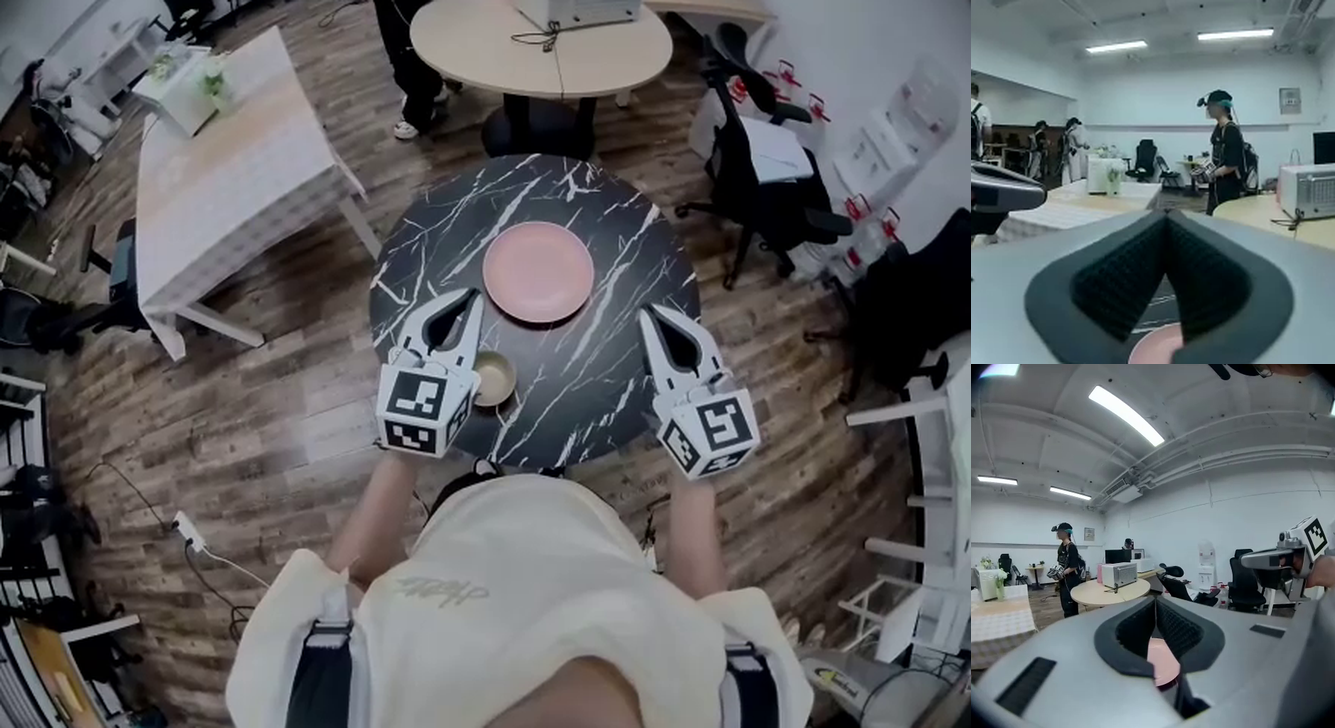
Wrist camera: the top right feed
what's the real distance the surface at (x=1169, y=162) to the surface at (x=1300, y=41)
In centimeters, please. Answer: Around 378.7 centimeters.
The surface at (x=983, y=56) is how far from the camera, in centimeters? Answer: The depth is 287.7 centimeters.
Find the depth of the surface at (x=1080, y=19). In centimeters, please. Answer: Depth: 335.1 centimeters.
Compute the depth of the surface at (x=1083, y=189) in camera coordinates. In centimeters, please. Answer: It's 185.5 centimeters away.
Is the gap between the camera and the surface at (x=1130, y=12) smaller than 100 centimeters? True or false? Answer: false
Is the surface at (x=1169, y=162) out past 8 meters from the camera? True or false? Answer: false
